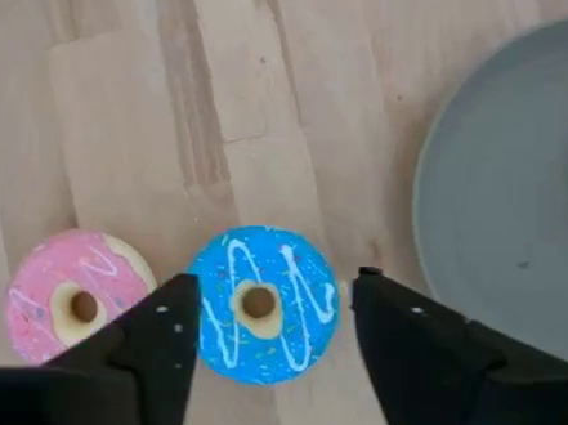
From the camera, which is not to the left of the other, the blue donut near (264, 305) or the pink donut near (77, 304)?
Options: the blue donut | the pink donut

the blue donut

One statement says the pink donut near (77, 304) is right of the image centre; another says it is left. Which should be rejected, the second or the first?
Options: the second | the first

the first

